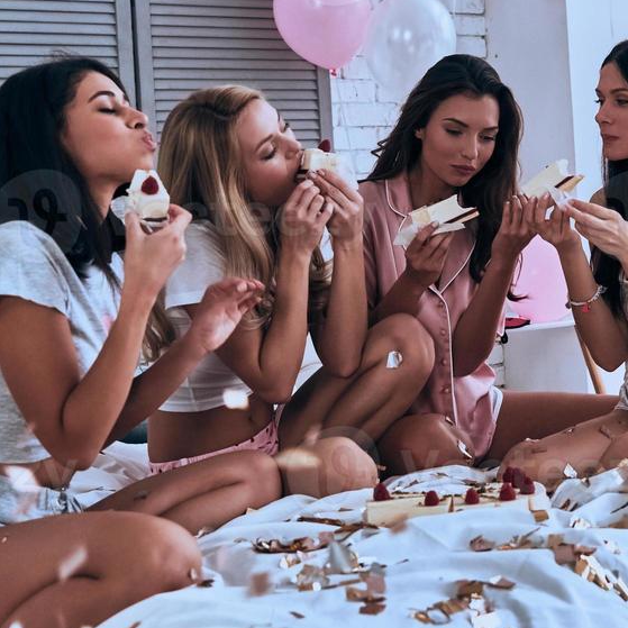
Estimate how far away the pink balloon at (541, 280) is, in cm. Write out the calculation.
Edge pixels: (536, 235), (536, 324)
Actual span ≈ 27.8 cm
Span in the image = 324 − 235 = 89 px
Focal length ≈ 1370 px
Distance = focal length × actual span ÷ span in the image = 1370 × 27.8 ÷ 89 = 427.9 cm
